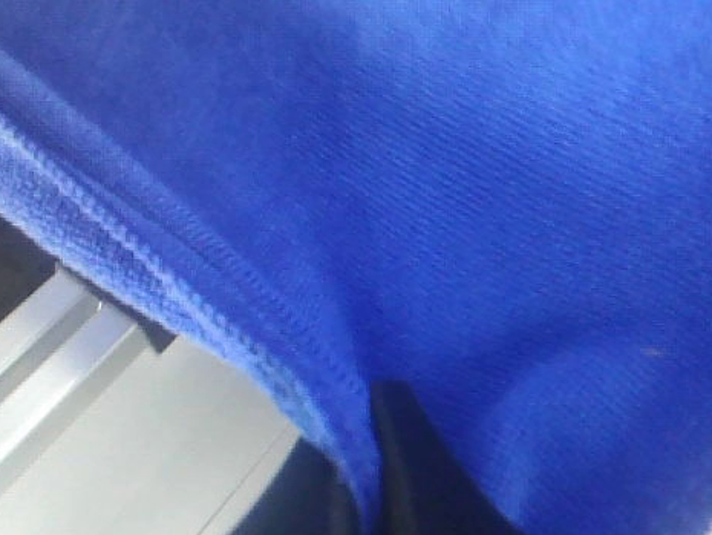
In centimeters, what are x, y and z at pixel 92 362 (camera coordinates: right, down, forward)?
(-9.0, 3.2, 26.3)

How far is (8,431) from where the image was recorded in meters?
0.251

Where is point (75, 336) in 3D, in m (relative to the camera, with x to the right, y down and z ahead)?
(-0.097, 0.024, 0.269)

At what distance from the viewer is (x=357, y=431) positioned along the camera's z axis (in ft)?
0.336

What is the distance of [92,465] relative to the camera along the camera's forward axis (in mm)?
274

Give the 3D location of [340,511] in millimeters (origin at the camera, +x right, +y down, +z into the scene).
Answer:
(-2, 26, 83)

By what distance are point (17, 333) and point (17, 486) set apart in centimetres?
5.1

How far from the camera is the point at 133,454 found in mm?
287

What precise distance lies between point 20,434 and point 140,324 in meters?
0.051

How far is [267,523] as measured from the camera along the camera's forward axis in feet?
0.262

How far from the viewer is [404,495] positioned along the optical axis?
0.086 metres

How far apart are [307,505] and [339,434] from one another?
1.7 centimetres

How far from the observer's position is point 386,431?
0.101 meters

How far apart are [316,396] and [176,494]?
22.7cm

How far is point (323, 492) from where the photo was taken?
8.6 centimetres

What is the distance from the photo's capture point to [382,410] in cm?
10.7
